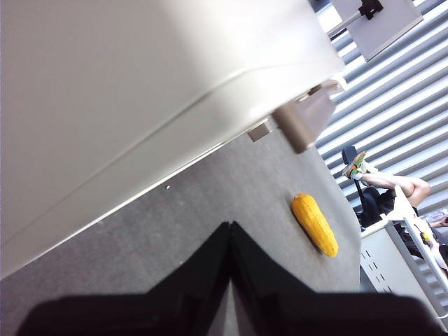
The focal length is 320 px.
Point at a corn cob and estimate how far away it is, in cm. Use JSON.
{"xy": [314, 224], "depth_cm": 57.8}
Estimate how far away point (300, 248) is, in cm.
55.1
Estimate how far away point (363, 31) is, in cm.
118.1
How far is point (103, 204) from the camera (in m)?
0.117
